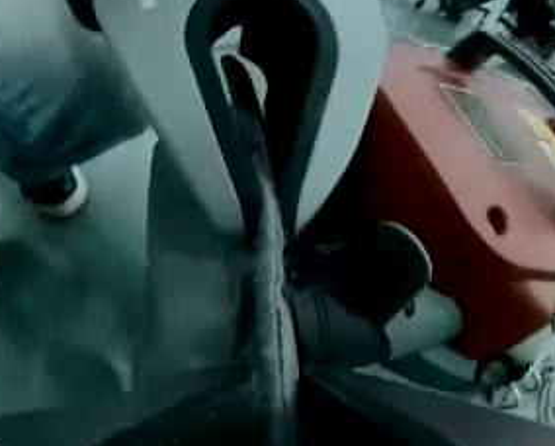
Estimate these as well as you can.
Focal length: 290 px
The camera sees the surface at (55,382) at a depth of 14 inches.
The camera sees the vacuum seen at (481,208) at a depth of 4 inches.
The camera sees the surface at (501,327) at a depth of 4 inches.
The camera sees the surface at (49,288) at a depth of 17 inches.
The camera sees the surface at (143,186) at a depth of 22 inches.
The camera sees the surface at (348,44) at a depth of 4 inches.
